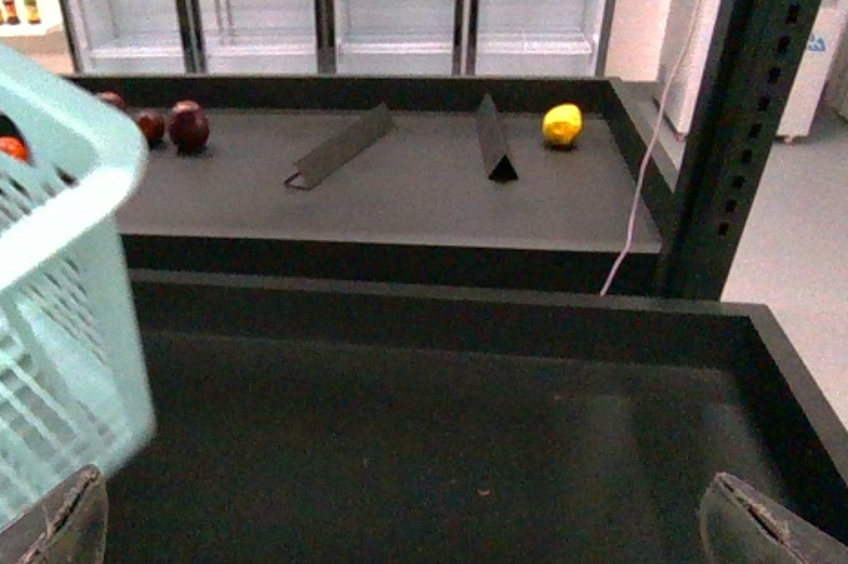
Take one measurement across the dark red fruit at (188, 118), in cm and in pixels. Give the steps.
Actual size ≈ 9.2 cm
Opposite edges: (188, 100), (188, 151)
Apparent size = 151 - 100 = 51 px
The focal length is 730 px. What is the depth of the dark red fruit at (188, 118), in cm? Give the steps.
Depth = focal length × actual size / apparent size = 730 × 9.2 / 51 = 131.7 cm
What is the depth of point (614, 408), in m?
0.727
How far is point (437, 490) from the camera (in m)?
0.643
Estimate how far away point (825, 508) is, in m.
0.568
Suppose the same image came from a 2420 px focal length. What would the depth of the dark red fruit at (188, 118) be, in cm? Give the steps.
Depth = focal length × actual size / apparent size = 2420 × 9.2 / 51 = 436.5 cm
